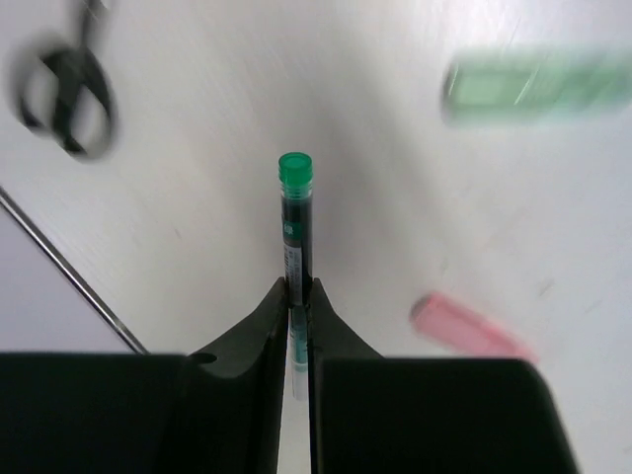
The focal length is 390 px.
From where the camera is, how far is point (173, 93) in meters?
0.227

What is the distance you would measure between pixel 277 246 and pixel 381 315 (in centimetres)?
8.6

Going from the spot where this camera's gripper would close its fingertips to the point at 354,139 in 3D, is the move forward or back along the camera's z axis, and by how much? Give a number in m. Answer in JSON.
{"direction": "forward", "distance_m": 0.070}

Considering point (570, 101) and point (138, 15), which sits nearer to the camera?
point (570, 101)

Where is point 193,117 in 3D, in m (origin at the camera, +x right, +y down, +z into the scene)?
(-0.074, -0.076, 0.231)

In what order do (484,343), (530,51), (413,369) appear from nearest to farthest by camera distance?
(413,369) → (530,51) → (484,343)

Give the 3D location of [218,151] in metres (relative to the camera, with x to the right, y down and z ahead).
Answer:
(-0.060, -0.056, 0.237)

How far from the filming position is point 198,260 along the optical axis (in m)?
0.276

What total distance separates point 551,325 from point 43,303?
388mm

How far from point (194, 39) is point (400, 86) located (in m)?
0.116

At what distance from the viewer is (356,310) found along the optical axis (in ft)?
0.882

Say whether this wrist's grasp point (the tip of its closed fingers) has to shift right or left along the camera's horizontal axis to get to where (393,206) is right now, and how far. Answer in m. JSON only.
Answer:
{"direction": "right", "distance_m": 0.053}

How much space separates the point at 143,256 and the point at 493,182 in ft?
0.788

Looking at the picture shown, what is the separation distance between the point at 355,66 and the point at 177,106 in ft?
0.355

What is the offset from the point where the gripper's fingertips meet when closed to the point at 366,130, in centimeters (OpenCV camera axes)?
(3.5, -7.9, 6.6)

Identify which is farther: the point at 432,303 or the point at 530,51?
the point at 432,303

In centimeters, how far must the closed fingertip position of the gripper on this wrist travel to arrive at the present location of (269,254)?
11.6

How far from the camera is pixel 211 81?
220 millimetres

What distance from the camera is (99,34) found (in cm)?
22.0

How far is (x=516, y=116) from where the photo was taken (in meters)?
0.198

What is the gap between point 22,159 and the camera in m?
0.267

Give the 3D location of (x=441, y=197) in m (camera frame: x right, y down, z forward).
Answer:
(0.073, -0.027, 0.224)

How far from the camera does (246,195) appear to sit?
0.247 meters

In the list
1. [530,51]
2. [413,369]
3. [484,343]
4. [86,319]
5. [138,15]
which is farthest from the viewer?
[86,319]

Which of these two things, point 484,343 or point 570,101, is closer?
point 570,101

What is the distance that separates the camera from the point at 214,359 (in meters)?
0.073

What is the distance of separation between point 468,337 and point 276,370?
199mm
